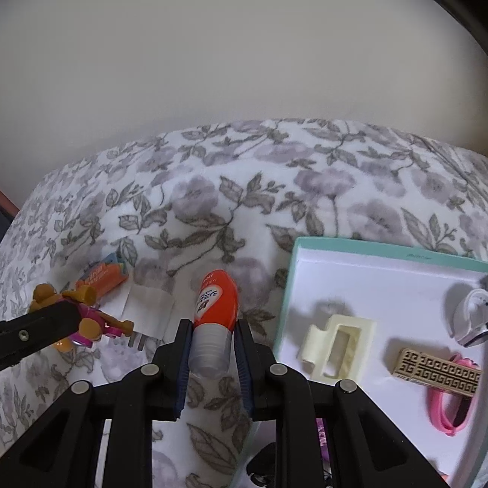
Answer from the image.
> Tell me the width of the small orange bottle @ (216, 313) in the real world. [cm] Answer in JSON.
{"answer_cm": 2.0}
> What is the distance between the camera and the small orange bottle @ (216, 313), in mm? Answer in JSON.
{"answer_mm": 114}
